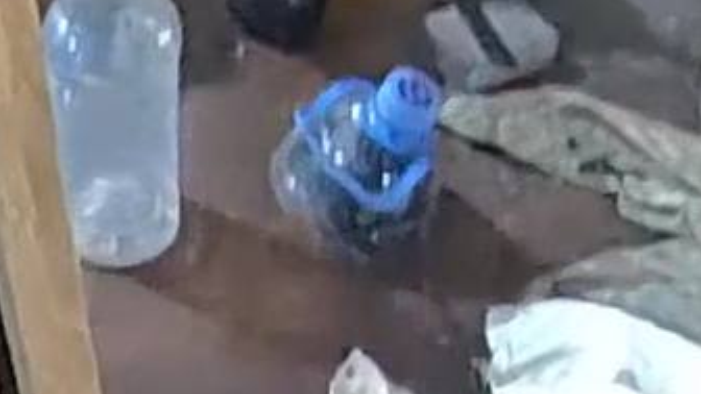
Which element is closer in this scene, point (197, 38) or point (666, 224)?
point (666, 224)

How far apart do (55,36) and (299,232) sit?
172mm

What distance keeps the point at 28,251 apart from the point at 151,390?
32.4cm

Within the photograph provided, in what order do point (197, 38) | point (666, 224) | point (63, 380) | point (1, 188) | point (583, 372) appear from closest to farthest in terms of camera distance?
1. point (1, 188)
2. point (63, 380)
3. point (583, 372)
4. point (666, 224)
5. point (197, 38)

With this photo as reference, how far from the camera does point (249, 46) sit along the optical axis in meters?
0.848

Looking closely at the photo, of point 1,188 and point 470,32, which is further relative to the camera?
point 470,32

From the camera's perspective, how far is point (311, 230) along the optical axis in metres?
0.738

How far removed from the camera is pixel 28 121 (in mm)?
332

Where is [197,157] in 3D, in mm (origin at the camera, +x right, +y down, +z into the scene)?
(-86, -22, 793)

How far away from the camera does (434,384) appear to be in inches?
27.27

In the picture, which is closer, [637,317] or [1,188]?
[1,188]

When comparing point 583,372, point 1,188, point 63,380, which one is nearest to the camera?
point 1,188

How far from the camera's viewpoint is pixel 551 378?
2.260 ft

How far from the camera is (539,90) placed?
0.841 m

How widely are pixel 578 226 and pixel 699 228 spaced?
6.5cm

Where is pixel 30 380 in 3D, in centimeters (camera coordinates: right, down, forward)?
(-8.7, 5.0, 38.6)

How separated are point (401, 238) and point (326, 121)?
7.4cm

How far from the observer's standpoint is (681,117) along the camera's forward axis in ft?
2.695

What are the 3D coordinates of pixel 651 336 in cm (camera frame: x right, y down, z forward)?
(15.2, 7.0, 71.2)

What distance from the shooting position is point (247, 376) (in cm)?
68.5

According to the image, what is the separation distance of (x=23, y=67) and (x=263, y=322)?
39.9 centimetres

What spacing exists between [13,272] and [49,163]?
35mm

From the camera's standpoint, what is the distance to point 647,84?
83.9 cm
